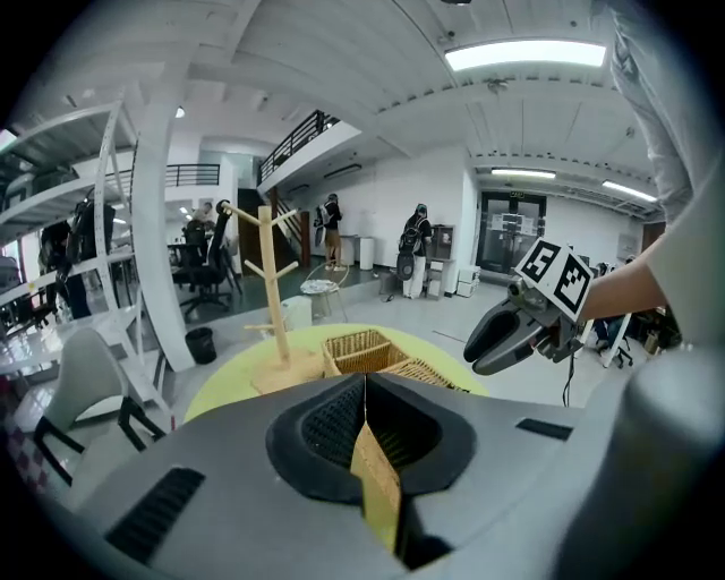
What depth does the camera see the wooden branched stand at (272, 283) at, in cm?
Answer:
It's 28 cm away.
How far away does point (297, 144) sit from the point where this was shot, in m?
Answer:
About 3.40 m from the camera.
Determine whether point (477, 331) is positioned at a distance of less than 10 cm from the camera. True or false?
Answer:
false
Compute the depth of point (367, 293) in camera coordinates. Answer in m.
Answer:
I'd estimate 2.81 m.
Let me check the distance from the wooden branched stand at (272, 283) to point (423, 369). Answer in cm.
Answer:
Best guess: 29 cm.
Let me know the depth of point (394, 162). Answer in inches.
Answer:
Point (394, 162) sits about 120 in away.
